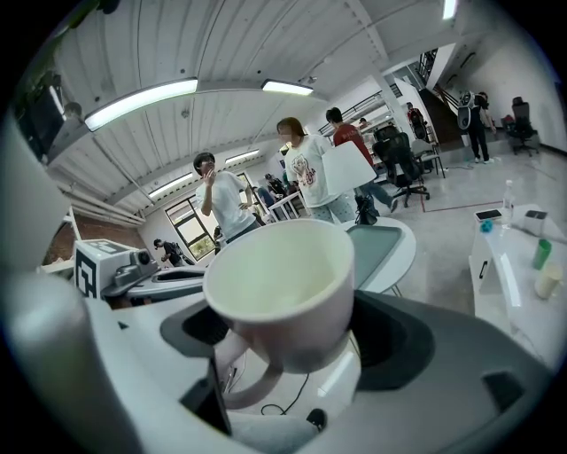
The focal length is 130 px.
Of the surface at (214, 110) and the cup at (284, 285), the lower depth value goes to the cup at (284, 285).
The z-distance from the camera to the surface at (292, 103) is 2.58 m.
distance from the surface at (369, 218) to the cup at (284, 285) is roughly 0.58 m
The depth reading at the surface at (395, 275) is 0.27 m.
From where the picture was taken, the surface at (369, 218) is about 0.55 m away.
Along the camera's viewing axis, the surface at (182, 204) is 4.07 m out.
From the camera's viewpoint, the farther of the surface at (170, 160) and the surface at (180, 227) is the surface at (180, 227).
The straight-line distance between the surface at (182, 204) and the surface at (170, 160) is 2.23 m.
